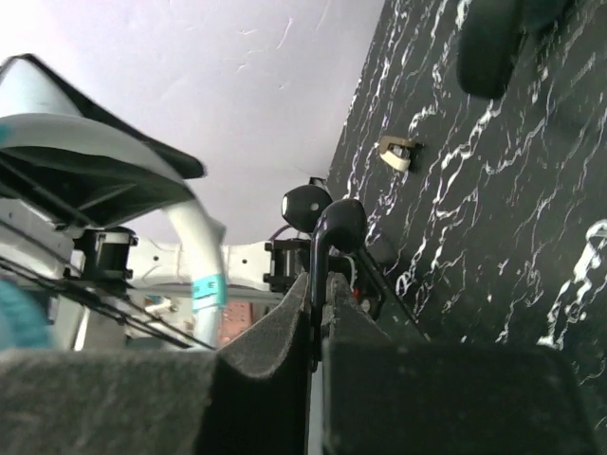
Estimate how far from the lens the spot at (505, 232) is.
383 millimetres.
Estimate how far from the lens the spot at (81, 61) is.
725 millimetres.
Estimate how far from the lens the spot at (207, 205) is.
897 millimetres.
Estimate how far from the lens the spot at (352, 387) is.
32 millimetres.
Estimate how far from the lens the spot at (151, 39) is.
728 millimetres.
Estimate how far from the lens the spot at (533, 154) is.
364 millimetres.
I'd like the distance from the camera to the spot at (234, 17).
735 millimetres.
